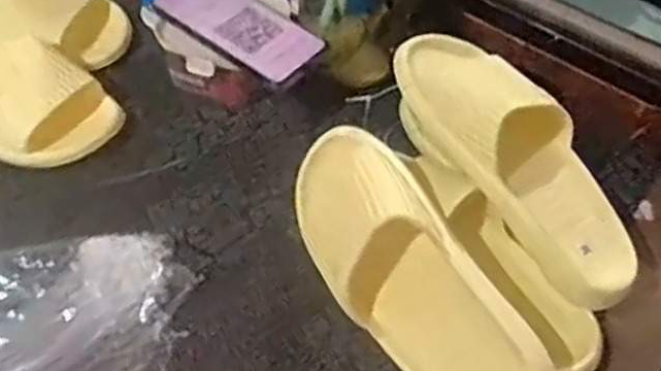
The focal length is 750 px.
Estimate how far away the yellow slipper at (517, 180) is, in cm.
58.6
